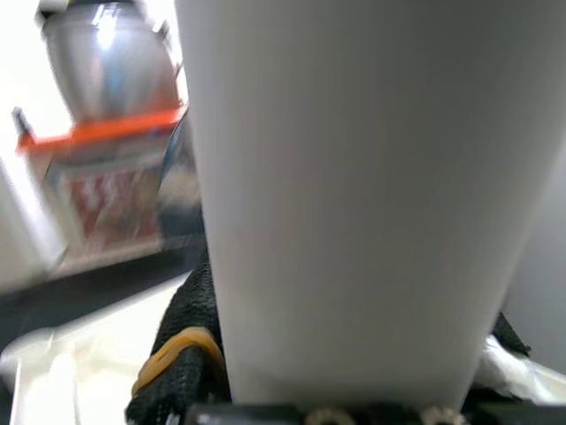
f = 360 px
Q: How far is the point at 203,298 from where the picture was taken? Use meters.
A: Roughly 0.071 m.
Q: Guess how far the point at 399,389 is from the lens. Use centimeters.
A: Roughly 6.2 cm.
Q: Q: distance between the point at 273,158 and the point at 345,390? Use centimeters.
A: Roughly 4.3 cm.
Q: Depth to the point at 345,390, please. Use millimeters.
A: Roughly 63 mm.
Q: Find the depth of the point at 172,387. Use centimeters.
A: Roughly 6.6 cm.
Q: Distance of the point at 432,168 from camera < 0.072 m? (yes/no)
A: Yes.
